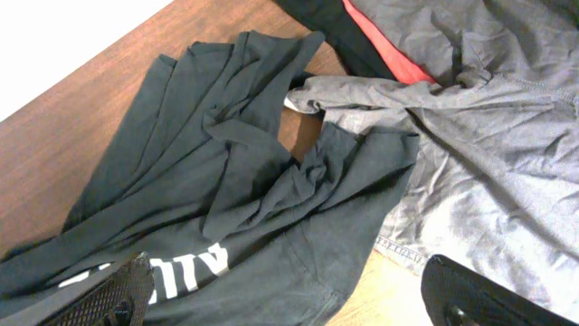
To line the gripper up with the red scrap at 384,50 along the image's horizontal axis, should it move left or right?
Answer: Right
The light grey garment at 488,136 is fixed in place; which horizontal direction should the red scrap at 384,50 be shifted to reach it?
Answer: Right
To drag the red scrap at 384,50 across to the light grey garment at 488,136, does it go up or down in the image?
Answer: Down
